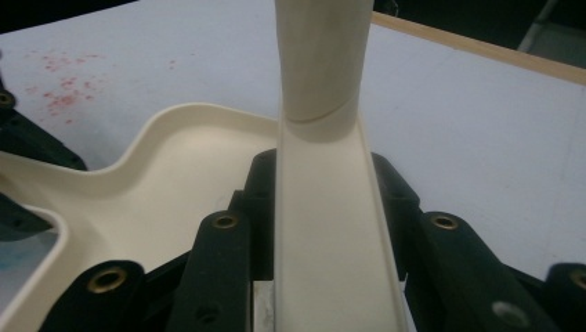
Report the depth value at the dustpan @ <187, 181>. (in centimetres) No need to be exact. Just the number.
Answer:
18
How far away does the cream brush @ <325, 228> sit from the point where this was shot? (in centimetres) No need to be exact. Just the number.
Answer:
7
Pixel <44, 187> nearer to the lens than pixel <293, 220>?
Answer:
no
Which of pixel <32, 170> and pixel <289, 233> is at the greater distance from the camera?
Answer:
pixel <32, 170>
I'd like the distance from the camera to pixel <238, 39>. (in centimetres) No need to be exact. Just the number.
Answer:
34
Which is farther from the spot the photo was taken from, pixel <130, 280> or pixel <44, 269>?
Answer:
pixel <44, 269>
